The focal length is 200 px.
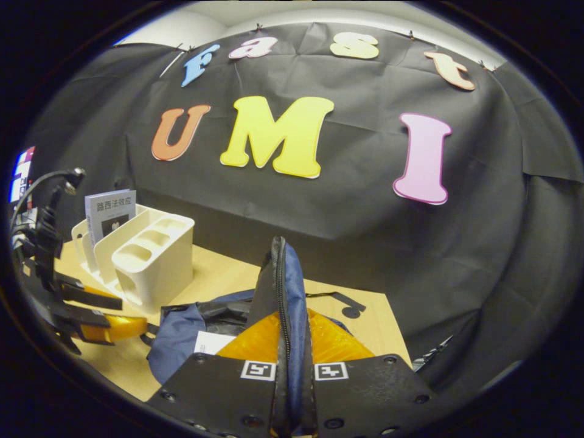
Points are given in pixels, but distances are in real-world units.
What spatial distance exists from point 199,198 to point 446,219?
0.809 meters

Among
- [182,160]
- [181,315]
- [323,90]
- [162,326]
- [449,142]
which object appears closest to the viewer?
[162,326]

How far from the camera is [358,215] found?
53.1 cm

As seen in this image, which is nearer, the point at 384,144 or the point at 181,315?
the point at 181,315

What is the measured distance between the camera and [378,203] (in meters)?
0.508

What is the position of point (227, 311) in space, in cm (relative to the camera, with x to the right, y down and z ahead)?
(-13.0, 20.3, 34.2)

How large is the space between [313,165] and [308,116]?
19.0cm

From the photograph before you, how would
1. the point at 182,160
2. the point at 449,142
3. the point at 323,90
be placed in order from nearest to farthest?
the point at 449,142
the point at 323,90
the point at 182,160

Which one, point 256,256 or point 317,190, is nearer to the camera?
point 317,190

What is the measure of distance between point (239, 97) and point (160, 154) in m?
0.439

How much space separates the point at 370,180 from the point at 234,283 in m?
0.503

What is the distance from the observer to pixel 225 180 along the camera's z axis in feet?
2.114

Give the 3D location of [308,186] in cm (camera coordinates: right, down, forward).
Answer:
(4.8, -10.8, 56.9)

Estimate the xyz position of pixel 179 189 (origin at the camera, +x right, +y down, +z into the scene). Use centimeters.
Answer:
(-44.5, -14.4, 70.4)

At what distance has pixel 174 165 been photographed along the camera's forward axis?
70.4 cm

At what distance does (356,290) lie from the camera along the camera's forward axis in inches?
23.20

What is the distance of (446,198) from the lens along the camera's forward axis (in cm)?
43.1

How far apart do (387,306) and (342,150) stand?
0.545 metres

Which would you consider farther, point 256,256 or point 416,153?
point 256,256

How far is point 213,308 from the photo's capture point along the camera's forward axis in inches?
13.39

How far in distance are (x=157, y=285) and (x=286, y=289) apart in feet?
1.154

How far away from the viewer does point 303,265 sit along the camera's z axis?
61.1 cm

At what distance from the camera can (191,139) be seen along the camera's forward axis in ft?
2.216
